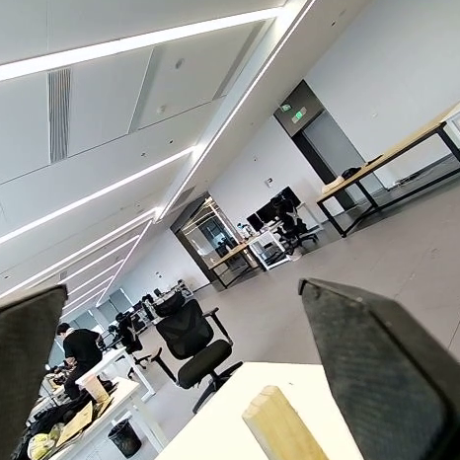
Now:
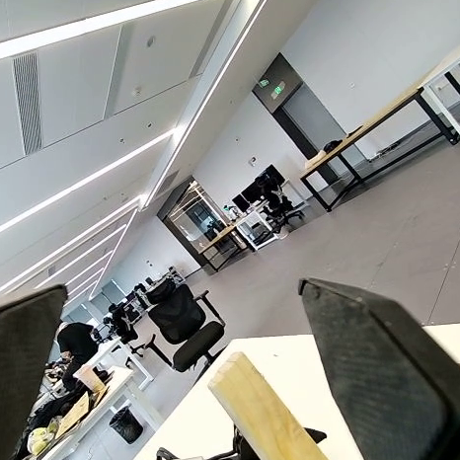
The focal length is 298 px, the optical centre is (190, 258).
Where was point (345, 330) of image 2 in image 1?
on the gripper
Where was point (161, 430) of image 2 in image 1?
[167, 450]
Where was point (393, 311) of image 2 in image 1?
on the gripper
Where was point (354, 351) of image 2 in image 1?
on the gripper
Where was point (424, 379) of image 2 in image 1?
on the gripper
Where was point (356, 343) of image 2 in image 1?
on the gripper
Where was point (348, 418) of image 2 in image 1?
on the gripper
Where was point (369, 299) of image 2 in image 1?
on the gripper
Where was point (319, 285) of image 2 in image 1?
on the gripper
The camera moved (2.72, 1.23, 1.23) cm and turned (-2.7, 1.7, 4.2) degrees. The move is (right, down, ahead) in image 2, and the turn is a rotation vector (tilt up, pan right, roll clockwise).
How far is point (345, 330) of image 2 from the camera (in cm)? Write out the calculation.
In image 1: it moves with the camera, so can't triangulate
Estimated depth ≈ 7.6 cm
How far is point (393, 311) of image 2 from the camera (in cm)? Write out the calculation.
In image 1: it moves with the camera, so can't triangulate
Estimated depth ≈ 6.7 cm
